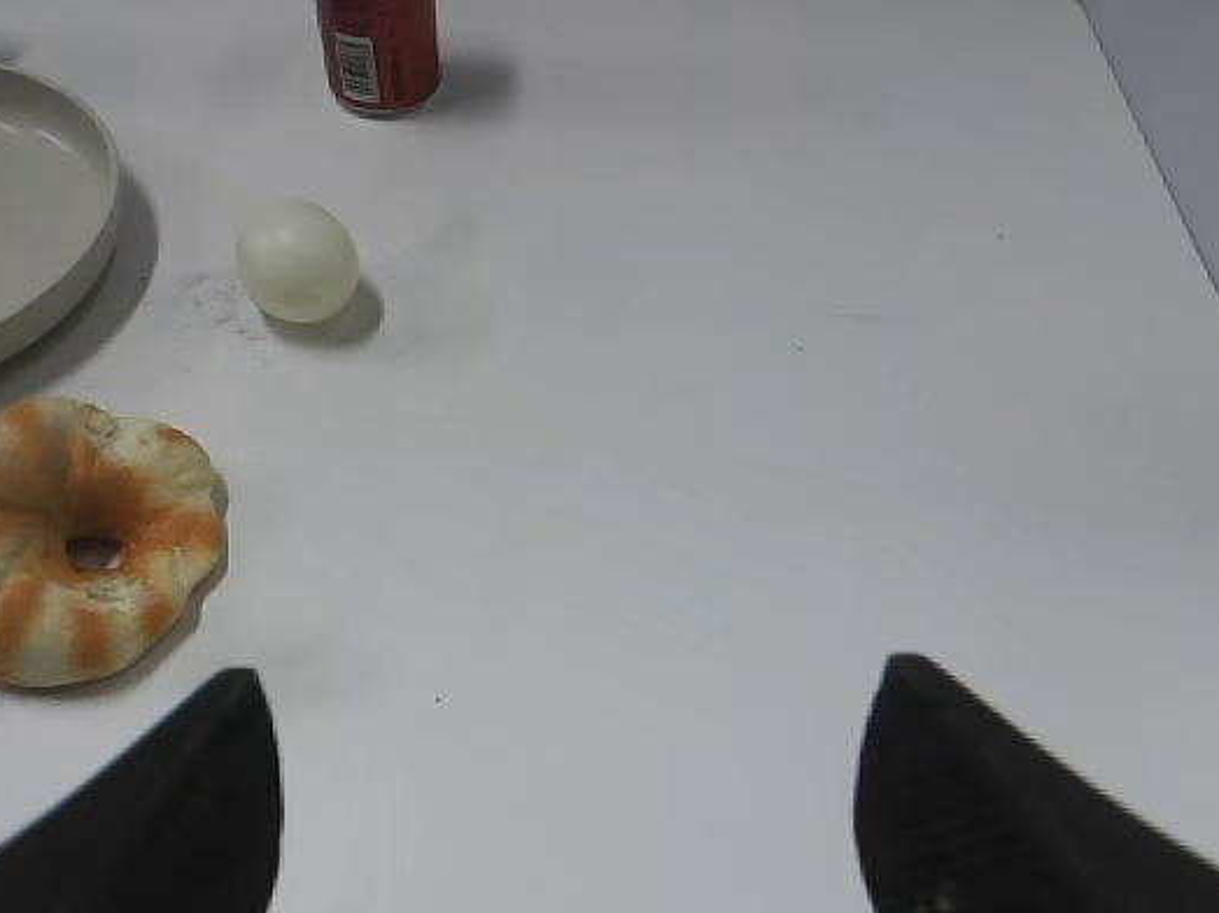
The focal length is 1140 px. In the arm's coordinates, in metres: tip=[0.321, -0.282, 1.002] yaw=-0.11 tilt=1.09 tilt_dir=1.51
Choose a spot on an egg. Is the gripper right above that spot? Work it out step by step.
Egg: at (297, 259)
Going straight down, the gripper lands: below the picture
Offset right in the picture ~ -0.117 m
Offset up in the picture ~ 0.300 m
Picture right, in the arm's axes = (cos(yaw), sin(yaw)) = (cos(-0.11), sin(-0.11)) = (0.994, -0.110)
Picture up, in the arm's axes = (-sin(yaw), cos(yaw)) = (0.110, 0.994)
Move = offset right * picture right + offset up * picture up = -0.117 * (0.994, -0.110) + 0.300 * (0.110, 0.994) = (-0.083, 0.311) m
New position = tip + move = (0.321, -0.282) + (-0.083, 0.311) = (0.238, 0.029) m
Length of the move = sqrt((-0.083)**2 + 0.311**2) = 0.322 m
Lined up (within 0.02 m)? 0.322 >= 0.02, so no
